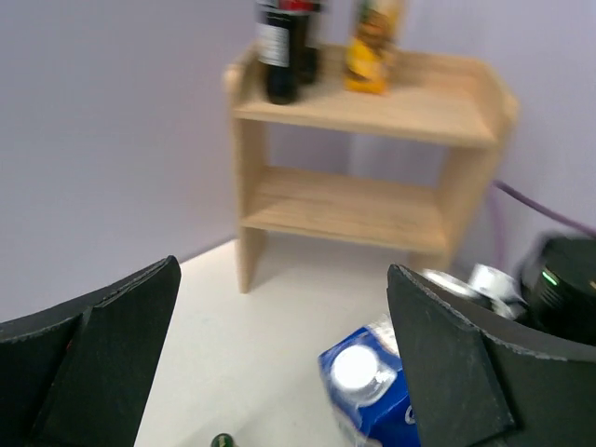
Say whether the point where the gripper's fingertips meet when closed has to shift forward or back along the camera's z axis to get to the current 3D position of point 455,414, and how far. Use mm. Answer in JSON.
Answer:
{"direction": "back", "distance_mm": 64}

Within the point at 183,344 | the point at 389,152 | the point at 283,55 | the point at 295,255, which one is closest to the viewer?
the point at 283,55

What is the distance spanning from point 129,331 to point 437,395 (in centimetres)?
8.9

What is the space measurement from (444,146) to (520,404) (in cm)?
86.5

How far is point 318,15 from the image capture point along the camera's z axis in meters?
0.533

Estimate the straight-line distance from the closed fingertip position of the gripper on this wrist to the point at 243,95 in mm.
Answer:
458

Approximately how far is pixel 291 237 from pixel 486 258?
0.482 m

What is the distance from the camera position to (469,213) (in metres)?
0.587

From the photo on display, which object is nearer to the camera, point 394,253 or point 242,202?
point 242,202

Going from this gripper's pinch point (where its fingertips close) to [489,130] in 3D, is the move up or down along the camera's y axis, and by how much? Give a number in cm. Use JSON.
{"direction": "up", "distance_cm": 15.4}

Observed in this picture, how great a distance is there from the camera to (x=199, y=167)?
763 millimetres

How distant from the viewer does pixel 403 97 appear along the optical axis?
0.603 meters

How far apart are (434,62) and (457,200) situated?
0.242 m

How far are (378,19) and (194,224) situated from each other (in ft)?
1.841

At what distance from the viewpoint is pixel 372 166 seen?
3.423 ft

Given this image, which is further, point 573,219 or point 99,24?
point 573,219

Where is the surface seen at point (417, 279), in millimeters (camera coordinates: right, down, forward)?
(40, 18, 121)

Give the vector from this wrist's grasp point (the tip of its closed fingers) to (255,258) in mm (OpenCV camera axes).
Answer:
(-90, 58, 703)

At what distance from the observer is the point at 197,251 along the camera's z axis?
893 millimetres

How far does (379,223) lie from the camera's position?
68.5cm

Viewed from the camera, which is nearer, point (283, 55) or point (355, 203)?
point (283, 55)

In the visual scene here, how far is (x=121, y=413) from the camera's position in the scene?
0.339 feet

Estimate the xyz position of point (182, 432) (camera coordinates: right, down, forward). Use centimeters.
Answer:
(-18.6, 33.8, 59.1)

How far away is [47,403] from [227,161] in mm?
757

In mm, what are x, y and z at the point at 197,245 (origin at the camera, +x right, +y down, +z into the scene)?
(-238, 47, 880)

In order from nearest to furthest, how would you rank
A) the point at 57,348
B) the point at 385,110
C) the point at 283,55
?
the point at 57,348 → the point at 283,55 → the point at 385,110

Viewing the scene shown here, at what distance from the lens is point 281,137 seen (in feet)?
2.857
